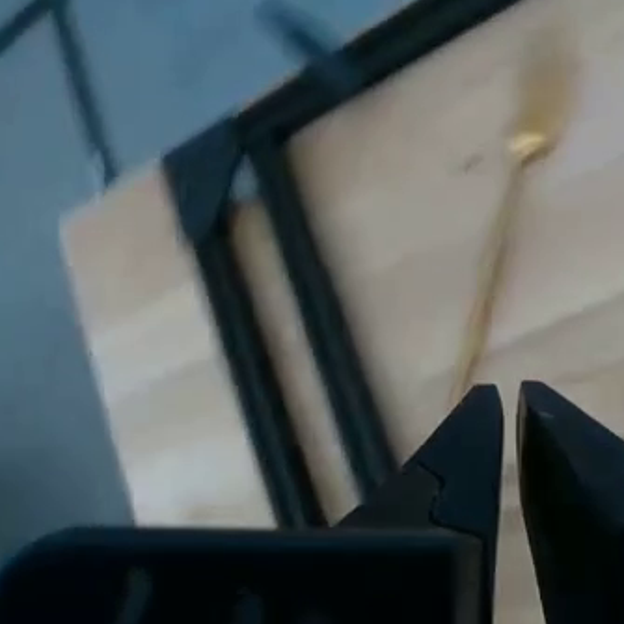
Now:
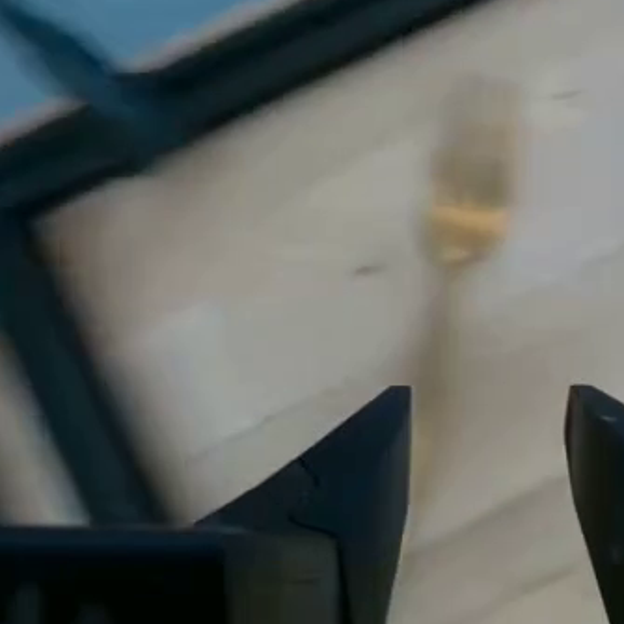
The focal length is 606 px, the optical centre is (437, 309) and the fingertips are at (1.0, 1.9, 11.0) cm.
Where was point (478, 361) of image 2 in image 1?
[540, 224]
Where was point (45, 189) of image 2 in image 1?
[289, 120]
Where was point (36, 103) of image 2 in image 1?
[285, 69]
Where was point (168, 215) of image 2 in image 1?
[353, 134]
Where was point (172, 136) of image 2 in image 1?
[357, 85]
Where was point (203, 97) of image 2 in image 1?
[375, 60]
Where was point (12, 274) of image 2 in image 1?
[272, 173]
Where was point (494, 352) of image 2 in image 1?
[552, 217]
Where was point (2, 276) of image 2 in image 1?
[267, 174]
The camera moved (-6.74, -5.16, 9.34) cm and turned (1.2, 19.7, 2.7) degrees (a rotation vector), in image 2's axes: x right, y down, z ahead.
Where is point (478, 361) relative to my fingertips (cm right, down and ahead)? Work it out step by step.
Same point in image 1: (540, 224)
Lens distortion: small
With the camera's turn undone = (540, 224) rotated by (-1.2, -19.7, -2.7) degrees = (326, 237)
Shift in x = 326 - 478 = -152 px
Pixels from centre = 326 - 437 = -111 px
Depth = (focal length * move right - pixels from centre * move ahead) / shift = (606 * (-6.74) - (-111) * 9.34) / (-152) = (-4084.44 - (-1036.74)) / (-152) = -3047.7 / (-152) = 20.1 cm
Right of the camera = (x - centre x) * depth / focal length = (478 - 437) * 20.1 / 606 = 1.4 cm
Down from the camera = (y - centre y) * depth / focal length = (361 - 309) * 20.1 / 606 = 1.7 cm
Offset = (right, down, depth) - fingertips = (1.4, 1.7, 20.1) - (1.0, 1.9, 11.0) = (0.4, -0.2, 9.1) cm
Between the fingers? no
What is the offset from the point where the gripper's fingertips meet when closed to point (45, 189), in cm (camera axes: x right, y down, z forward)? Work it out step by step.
Same point in image 1: (289, 120)
Lens distortion: small
With the camera's turn undone = (289, 120) rotated by (-1.2, -19.7, -2.7) degrees = (28, 118)
Shift in y = 118 - 189 = -71 px
Pixels from centre = 118 - 309 = -191 px
Depth = (focal length * move down - pixels from centre * move ahead) / shift = (606 * (-5.16) - (-191) * 9.34) / (-71) = (-3126.96 - (-1783.94)) / (-71) = -1343.02 / (-71) = 18.9 cm
Right of the camera ≈ -12.4 cm
Down from the camera ≈ -3.8 cm
Offset = (right, down, depth) - fingertips = (-12.4, -3.8, 18.9) - (1.0, 1.9, 11.0) = (-13.4, -5.7, 7.9) cm
Between the fingers? no
